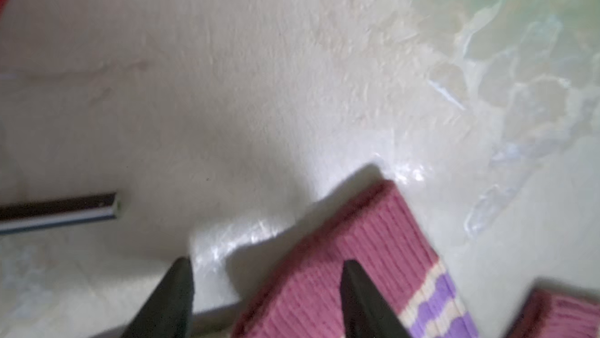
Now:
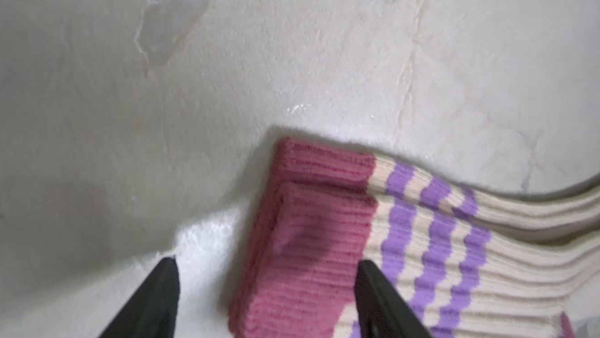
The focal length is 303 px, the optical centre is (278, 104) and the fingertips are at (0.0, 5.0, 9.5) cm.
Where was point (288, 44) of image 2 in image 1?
[558, 221]
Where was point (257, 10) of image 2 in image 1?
[545, 198]
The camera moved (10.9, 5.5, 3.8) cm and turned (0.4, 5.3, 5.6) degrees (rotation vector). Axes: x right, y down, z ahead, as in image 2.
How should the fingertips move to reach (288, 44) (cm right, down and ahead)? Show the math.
Match in image 1: (558, 221)
Lens distortion: small
Corrected for the turn = (558, 221) rotated by (-0.4, -5.3, -5.6) degrees = (520, 190)
Parallax in x = 520 - 288 = 232 px
Pixels from centre = 520 - 278 = 242 px
Depth = (focal length * move right - pixels from centre * move ahead) / parallax = (303 * 10.9 - 242 * 3.8) / 232 = (3302.7 - 919.6) / 232 = 2383.1 / 232 = 10.3 cm
Right of the camera ~ 0.4 cm
Down from the camera ~ -1.9 cm
From the fingertips = (right, down, depth) - fingertips = (0.4, -1.9, 10.3) - (0.0, 5.0, 9.5) = (0.4, -6.9, 0.8) cm
Between the fingers? no
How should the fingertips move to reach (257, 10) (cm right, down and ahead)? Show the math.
Match in image 1: (545, 198)
Lens distortion: small
Corrected for the turn = (545, 198) rotated by (-0.4, -5.3, -5.6) degrees = (506, 170)
Parallax in x = 506 - 257 = 249 px
Pixels from centre = 506 - 278 = 228 px
Depth = (focal length * move right - pixels from centre * move ahead) / parallax = (303 * 10.9 - 228 * 3.8) / 249 = (3302.7 - 866.4) / 249 = 2436.3 / 249 = 9.8 cm
Right of the camera ~ -0.6 cm
Down from the camera ~ -2.8 cm
From the fingertips = (right, down, depth) - fingertips = (-0.6, -2.8, 9.8) - (0.0, 5.0, 9.5) = (-0.6, -7.8, 0.3) cm
Between the fingers? no
